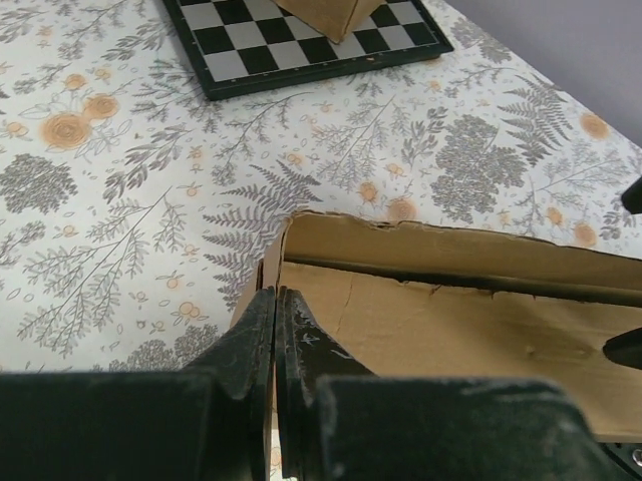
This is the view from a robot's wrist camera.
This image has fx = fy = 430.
(1) How far away does the spot at pixel (597, 367) sit from the point where this was shot, in cm? Round it. Use a full sentence.
Solution: The range from the camera to the spot at pixel (597, 367) is 20 cm.
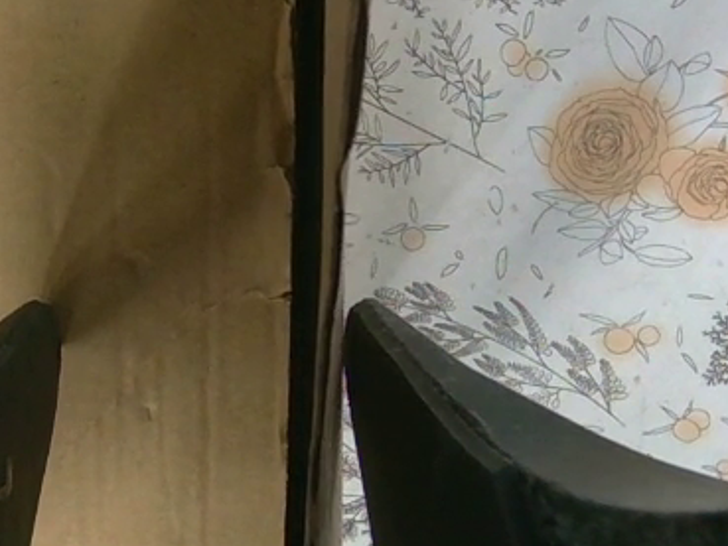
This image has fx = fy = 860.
(2) How far away does the spot at pixel (275, 438) sit from the point where this was shot, in cm? Round it. Use a full sentence.
Solution: The range from the camera to the spot at pixel (275, 438) is 15 cm.
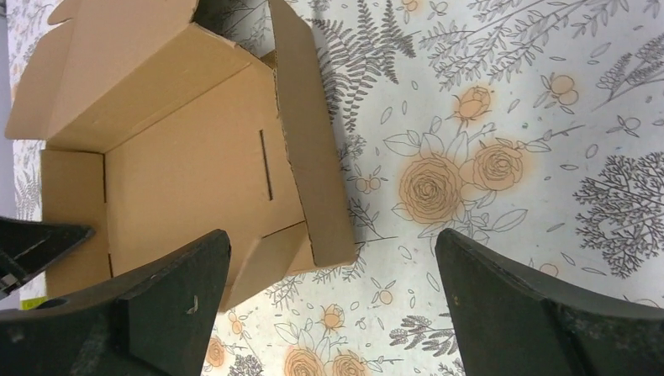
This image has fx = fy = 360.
(3) How far away does the spot at pixel (387, 46) sit from the point where this was shot, in cm? Round it. Use a full sentence.
Solution: The range from the camera to the spot at pixel (387, 46) is 24 cm.
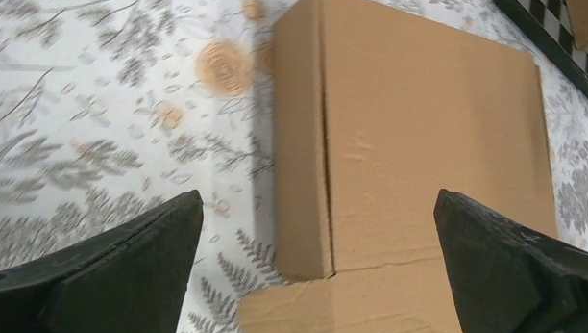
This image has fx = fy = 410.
(4) How far away does the spot at pixel (207, 186) sit from the point where this was shot, in cm? Round it. Use a full sentence.
Solution: The range from the camera to the spot at pixel (207, 186) is 27 cm.
